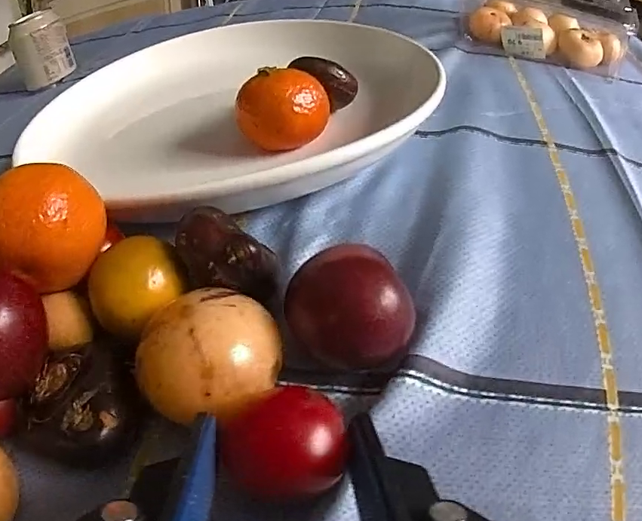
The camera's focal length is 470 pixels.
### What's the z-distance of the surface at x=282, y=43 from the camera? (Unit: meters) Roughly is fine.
Approximately 0.34 meters

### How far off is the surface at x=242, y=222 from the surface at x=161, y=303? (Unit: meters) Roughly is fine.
Approximately 0.07 meters

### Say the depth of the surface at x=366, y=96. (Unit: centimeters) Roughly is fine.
Approximately 28 centimeters

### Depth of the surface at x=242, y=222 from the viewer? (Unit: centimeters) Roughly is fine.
Approximately 21 centimeters

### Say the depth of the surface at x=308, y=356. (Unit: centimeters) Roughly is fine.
Approximately 15 centimeters

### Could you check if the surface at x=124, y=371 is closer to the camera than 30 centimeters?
Yes

